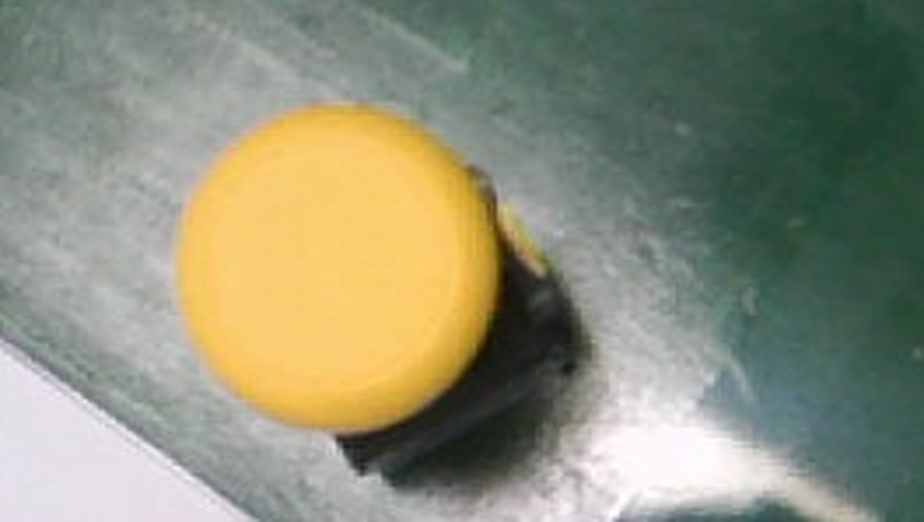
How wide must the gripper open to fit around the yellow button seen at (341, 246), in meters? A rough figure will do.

Something like 0.03 m.

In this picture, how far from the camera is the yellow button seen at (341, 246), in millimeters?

I'd say 182 mm.

